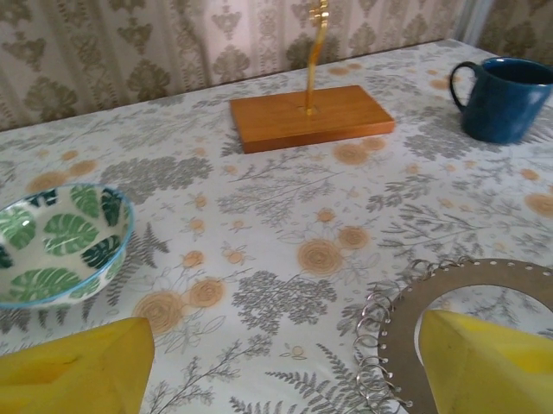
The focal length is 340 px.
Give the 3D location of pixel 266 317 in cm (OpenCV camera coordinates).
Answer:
(-1.0, 8.8, 26.8)

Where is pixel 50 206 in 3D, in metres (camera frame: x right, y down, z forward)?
(-0.205, -0.001, 0.298)

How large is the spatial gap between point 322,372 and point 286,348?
3.1cm

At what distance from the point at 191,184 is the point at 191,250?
0.099 meters

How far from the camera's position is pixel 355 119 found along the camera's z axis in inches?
18.14

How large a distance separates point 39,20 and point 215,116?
0.818 feet

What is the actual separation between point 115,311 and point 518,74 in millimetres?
550

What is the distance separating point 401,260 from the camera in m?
0.309

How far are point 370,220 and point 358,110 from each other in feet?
0.661

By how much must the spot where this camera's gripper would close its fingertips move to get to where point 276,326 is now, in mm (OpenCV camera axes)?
(-4, 59, 169)

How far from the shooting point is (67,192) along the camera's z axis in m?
0.301

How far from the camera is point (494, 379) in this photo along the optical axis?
63 millimetres

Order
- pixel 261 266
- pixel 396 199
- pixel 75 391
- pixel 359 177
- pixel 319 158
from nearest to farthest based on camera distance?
pixel 75 391
pixel 261 266
pixel 396 199
pixel 359 177
pixel 319 158

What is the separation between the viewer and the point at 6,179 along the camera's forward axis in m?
0.394

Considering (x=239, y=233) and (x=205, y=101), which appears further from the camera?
(x=205, y=101)

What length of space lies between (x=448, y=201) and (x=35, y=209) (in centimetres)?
40.6

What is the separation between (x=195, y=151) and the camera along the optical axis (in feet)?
1.427

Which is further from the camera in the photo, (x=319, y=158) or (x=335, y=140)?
(x=335, y=140)

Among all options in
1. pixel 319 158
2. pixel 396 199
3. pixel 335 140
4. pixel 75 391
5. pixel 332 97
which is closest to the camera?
pixel 75 391

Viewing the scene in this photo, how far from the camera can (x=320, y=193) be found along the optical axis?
37.6 centimetres

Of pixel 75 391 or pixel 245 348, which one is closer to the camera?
pixel 75 391

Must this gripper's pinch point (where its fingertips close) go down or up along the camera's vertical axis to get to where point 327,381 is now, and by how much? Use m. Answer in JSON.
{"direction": "down", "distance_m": 0.087}

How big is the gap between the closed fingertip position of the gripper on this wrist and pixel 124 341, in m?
0.041

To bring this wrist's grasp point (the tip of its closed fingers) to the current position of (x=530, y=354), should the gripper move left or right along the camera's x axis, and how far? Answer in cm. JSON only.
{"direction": "right", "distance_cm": 5.2}

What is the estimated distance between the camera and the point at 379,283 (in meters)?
0.291

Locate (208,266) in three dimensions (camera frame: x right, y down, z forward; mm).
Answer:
(-64, 53, 304)

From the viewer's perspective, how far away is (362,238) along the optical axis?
32.8 centimetres
